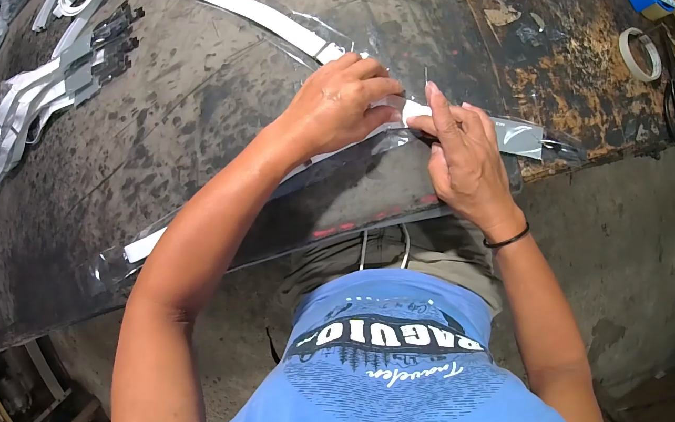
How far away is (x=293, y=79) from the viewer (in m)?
0.38

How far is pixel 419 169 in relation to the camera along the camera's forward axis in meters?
0.36

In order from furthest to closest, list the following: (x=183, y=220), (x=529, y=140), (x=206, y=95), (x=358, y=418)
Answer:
(x=206, y=95) → (x=529, y=140) → (x=183, y=220) → (x=358, y=418)

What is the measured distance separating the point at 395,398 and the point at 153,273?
0.772 ft

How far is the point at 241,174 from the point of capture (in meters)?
0.29

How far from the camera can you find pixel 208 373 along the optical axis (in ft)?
4.39

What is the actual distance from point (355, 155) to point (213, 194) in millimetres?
169

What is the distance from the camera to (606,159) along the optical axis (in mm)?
344

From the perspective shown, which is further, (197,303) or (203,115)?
(203,115)

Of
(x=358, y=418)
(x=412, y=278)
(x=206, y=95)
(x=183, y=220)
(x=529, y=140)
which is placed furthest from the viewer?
(x=412, y=278)

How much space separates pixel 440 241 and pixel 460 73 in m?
0.27

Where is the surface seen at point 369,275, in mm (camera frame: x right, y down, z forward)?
(46, 92, 455)

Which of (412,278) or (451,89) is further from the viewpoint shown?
(412,278)

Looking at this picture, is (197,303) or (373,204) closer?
(197,303)

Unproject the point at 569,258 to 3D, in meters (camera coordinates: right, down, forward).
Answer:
(0.963, 0.167, 1.074)

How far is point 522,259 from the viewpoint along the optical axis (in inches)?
11.98

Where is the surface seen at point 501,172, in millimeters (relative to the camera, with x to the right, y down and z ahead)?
(179, -47, 323)

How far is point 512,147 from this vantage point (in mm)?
337

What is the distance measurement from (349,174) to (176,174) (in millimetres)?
240

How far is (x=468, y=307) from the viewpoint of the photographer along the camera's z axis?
44.1cm

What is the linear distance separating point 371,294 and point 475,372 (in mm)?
183

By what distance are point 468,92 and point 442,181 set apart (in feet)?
0.41

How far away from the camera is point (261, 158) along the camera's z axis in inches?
11.72
